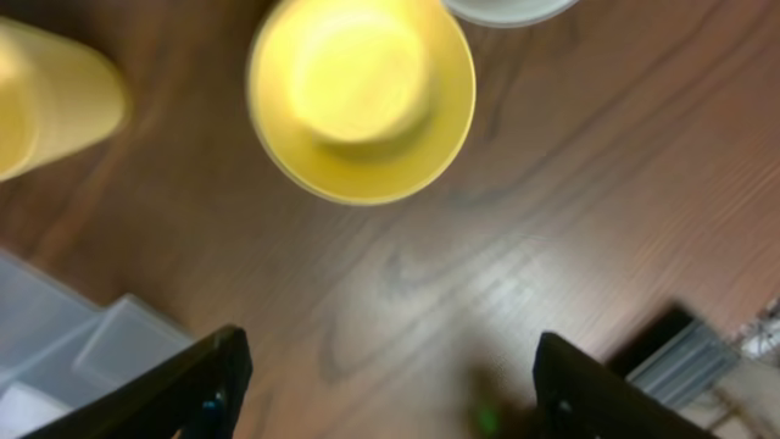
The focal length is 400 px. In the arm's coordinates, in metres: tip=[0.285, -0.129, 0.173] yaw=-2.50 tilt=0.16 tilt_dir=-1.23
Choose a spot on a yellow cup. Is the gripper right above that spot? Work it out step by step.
Yellow cup: pixel (361, 87)
Going straight down, the gripper lands at: (375, 195)
Gap right in the picture ≈ -0.009 m
Gap up in the picture ≈ 0.070 m
Picture right, in the arm's axes = (cos(yaw), sin(yaw)) = (cos(-2.50), sin(-2.50)) = (-0.801, -0.598)
Picture up, in the arm's axes = (-sin(yaw), cos(yaw)) = (0.598, -0.801)
Move = gap right × picture right + gap up × picture up = -0.009 × (-0.801, -0.598) + 0.070 × (0.598, -0.801) = (0.049, -0.051) m
Goal = tip + move = (0.285, -0.129) + (0.049, -0.051) = (0.334, -0.180) m
Distance to move = √(0.049² + (-0.051)²) = 0.071 m
Lined up (within 0.02 m)? 0.071 ≥ 0.02, so no
